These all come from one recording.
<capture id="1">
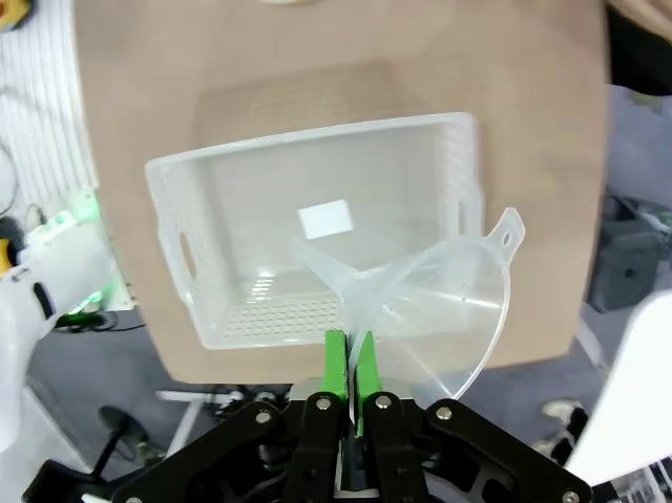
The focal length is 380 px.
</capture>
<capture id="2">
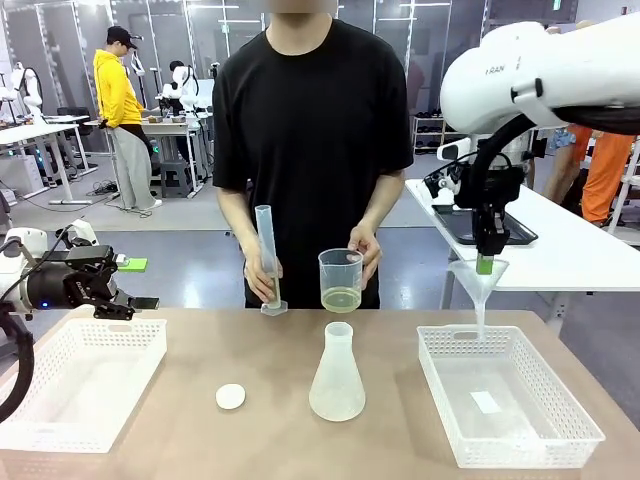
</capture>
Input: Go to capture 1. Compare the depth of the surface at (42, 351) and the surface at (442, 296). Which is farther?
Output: surface at (42, 351)
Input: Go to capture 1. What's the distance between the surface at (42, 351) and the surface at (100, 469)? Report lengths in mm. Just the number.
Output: 820
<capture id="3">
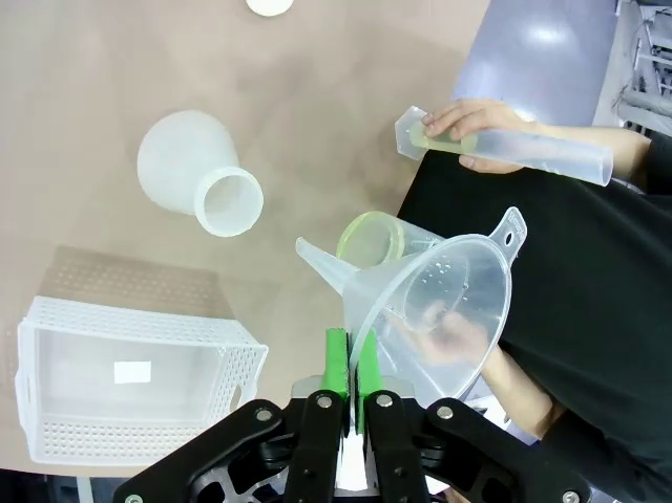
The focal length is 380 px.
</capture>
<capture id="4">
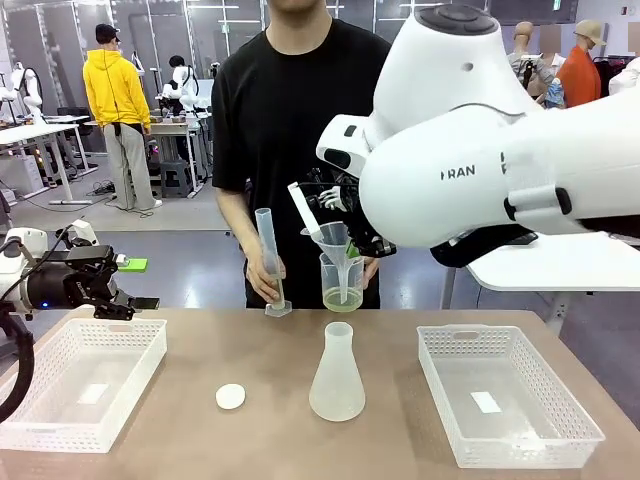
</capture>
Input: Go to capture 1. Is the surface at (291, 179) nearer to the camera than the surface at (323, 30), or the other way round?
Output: surface at (323, 30)
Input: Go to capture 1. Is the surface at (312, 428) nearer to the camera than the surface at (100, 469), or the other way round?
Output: surface at (312, 428)
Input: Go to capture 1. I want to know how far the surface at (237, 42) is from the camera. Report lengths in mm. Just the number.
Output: 326
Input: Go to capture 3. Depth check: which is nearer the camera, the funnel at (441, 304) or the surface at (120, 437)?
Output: funnel at (441, 304)
